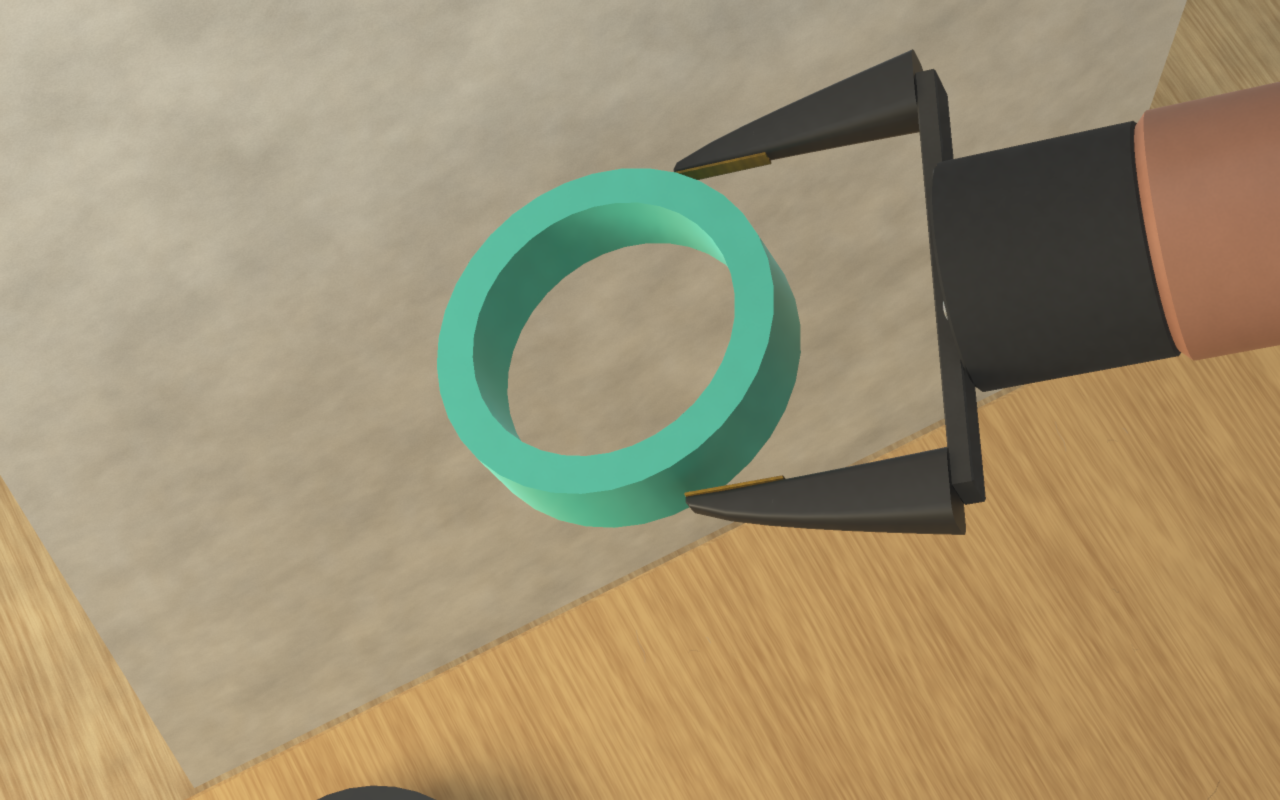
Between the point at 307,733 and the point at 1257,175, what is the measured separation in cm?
115.2

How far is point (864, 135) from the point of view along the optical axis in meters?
0.682

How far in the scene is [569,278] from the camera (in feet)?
4.176

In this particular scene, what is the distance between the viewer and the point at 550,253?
702 mm

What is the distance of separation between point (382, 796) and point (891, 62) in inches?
15.30

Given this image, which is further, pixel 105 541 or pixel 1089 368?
pixel 105 541

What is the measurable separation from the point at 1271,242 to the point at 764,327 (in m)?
0.133

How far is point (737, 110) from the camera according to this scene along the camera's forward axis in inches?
47.53

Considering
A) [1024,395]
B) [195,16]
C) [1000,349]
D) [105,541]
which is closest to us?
[1000,349]

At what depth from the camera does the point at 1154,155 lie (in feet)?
2.005

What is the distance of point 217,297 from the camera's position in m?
1.116

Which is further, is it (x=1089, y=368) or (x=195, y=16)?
(x=195, y=16)

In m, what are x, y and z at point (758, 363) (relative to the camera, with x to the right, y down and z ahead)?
(0.031, -0.010, 0.650)

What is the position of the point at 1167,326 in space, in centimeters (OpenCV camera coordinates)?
(13.1, -1.8, 61.9)

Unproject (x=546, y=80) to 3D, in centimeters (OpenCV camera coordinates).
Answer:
(-4.1, -14.0, 109.6)

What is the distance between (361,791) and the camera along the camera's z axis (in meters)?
0.938

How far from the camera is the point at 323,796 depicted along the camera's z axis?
93.7cm

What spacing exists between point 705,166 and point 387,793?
343 mm

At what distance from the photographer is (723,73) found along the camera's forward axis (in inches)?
46.02

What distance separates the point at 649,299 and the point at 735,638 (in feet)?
1.264

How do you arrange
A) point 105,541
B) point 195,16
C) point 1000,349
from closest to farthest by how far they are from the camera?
point 1000,349, point 195,16, point 105,541

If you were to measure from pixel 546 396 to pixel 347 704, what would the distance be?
36.2cm
